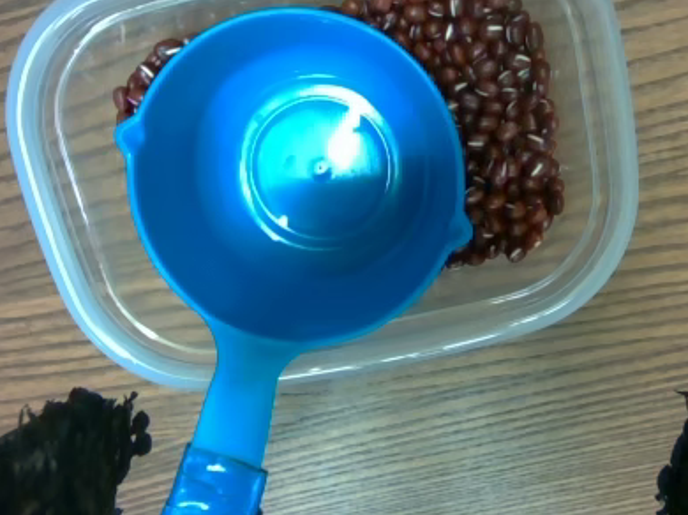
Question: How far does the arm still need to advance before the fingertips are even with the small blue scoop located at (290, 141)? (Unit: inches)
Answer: 4.0 inches forward.

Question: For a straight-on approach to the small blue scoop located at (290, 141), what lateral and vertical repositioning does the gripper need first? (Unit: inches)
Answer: The offset is 1.5 inches left and 0.7 inches up.

